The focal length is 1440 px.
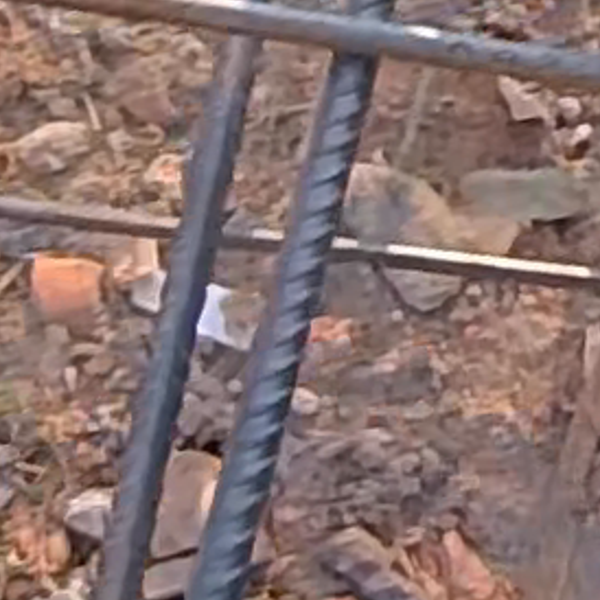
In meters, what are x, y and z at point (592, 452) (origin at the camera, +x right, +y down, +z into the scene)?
(0.085, 0.044, 0.431)

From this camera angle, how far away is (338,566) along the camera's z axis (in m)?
0.41

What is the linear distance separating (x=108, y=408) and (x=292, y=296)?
15.8 cm

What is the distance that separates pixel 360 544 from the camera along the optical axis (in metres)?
0.42

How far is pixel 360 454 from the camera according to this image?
430 mm

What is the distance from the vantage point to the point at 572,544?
1.390 feet

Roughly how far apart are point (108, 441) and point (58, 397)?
20 mm

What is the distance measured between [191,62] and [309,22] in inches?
7.03

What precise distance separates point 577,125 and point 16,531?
0.722 ft

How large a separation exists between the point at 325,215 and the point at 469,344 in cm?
17.1

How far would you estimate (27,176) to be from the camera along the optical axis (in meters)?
0.45

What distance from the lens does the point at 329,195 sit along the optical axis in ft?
0.93

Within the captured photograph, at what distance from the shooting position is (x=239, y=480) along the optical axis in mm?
266

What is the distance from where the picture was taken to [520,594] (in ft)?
1.37

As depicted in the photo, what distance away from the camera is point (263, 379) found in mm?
273

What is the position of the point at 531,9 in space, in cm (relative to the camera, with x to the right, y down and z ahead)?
(7.8, -9.8, 49.0)

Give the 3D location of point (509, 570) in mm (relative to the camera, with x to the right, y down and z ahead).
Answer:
(59, 77, 420)
